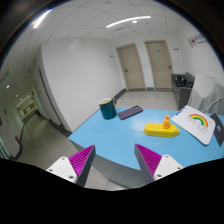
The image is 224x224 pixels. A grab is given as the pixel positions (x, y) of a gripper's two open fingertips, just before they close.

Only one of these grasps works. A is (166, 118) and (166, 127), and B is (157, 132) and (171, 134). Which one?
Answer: A

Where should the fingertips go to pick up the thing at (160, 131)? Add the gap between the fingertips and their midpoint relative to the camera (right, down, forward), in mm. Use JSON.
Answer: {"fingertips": [[159, 120], [173, 122]], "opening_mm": 70, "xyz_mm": [238, 44, 327]}

